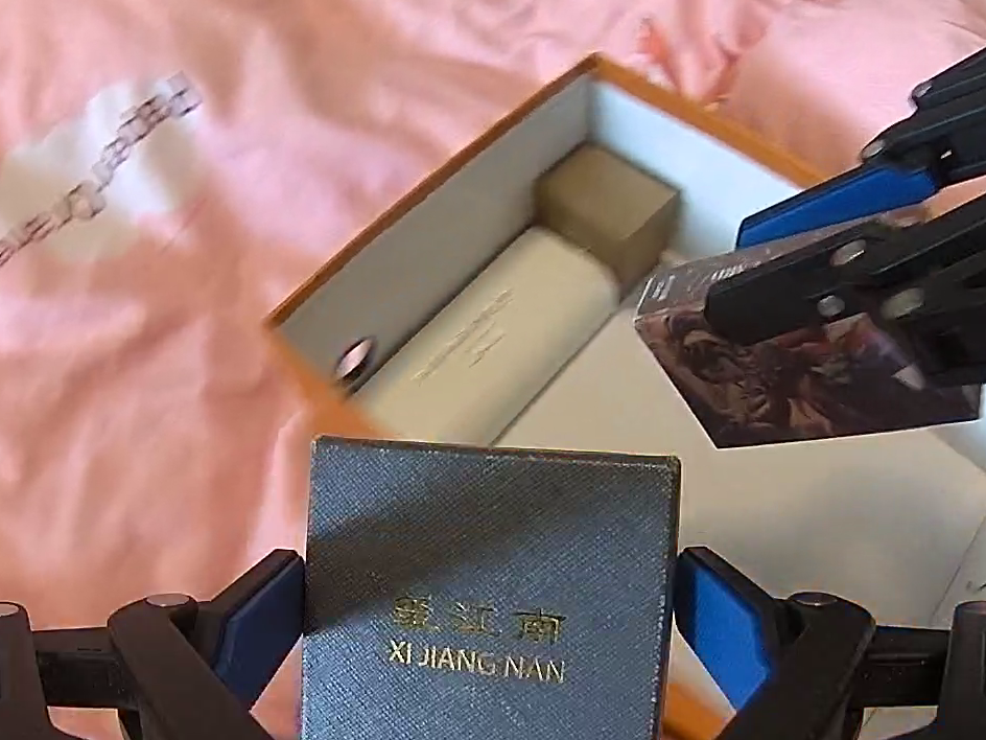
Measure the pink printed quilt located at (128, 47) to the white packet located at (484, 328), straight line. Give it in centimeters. 29.0 cm
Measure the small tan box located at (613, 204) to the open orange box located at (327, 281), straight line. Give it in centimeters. 15.7 cm
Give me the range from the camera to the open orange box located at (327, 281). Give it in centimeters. 30.3 cm
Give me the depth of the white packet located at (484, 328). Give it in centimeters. 38.4 cm
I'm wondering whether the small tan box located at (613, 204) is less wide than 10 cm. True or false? true
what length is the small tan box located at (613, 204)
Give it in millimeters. 74 mm
